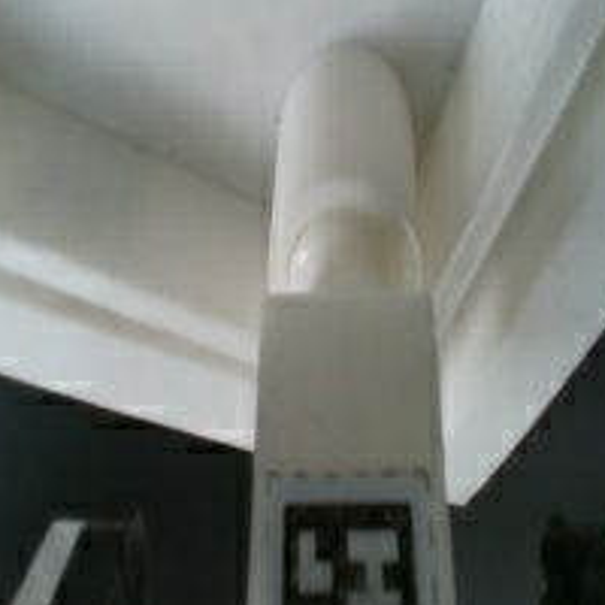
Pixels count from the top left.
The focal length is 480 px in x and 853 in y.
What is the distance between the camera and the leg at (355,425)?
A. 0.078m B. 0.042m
A. 0.078m
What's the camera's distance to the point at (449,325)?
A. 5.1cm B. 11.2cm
B. 11.2cm
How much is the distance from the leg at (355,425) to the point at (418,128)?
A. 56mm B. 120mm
A. 56mm
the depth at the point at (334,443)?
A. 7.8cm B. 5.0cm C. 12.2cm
A. 7.8cm
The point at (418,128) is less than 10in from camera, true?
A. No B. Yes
B. Yes
